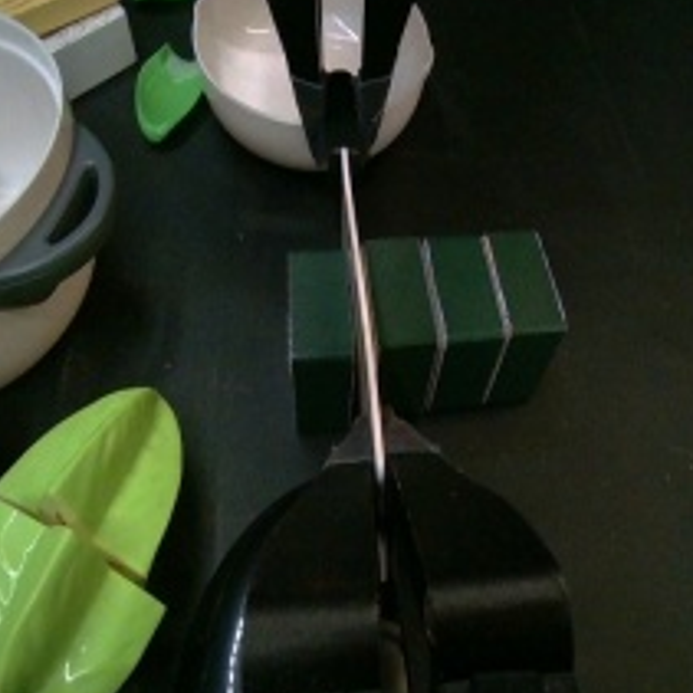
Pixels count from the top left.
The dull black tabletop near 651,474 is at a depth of 20.3 cm.
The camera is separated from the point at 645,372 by 22.4 cm.
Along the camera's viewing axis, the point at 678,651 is 17.5 cm out.
